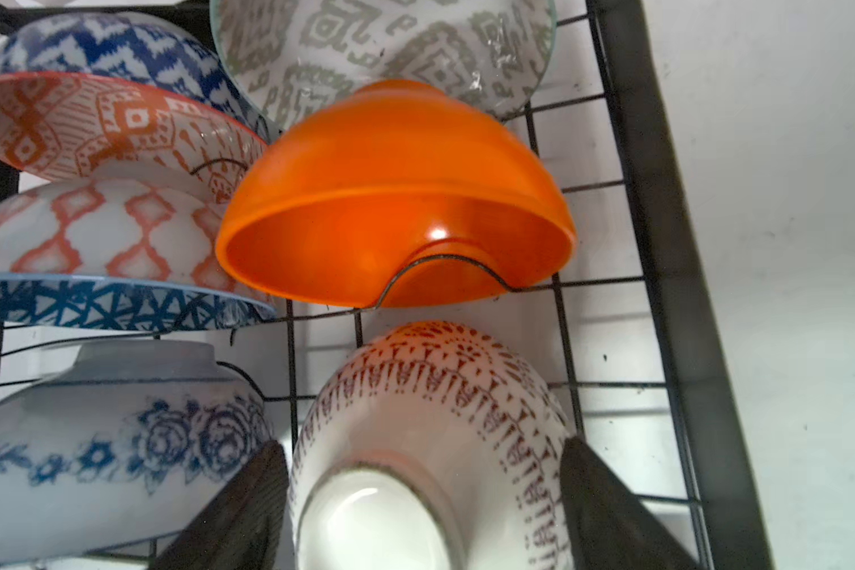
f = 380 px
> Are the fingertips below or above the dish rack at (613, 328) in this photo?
below
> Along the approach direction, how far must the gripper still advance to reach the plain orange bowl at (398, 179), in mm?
17
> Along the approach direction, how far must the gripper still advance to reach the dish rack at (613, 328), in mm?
69
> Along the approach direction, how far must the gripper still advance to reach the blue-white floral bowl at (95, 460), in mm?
12
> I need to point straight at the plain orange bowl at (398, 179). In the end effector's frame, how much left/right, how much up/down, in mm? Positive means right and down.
-4, -61
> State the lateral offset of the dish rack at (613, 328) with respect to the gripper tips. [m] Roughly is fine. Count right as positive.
0.08
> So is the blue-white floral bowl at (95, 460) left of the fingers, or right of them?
left
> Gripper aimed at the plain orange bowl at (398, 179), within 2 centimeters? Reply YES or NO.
NO
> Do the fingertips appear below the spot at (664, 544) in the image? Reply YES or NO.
NO
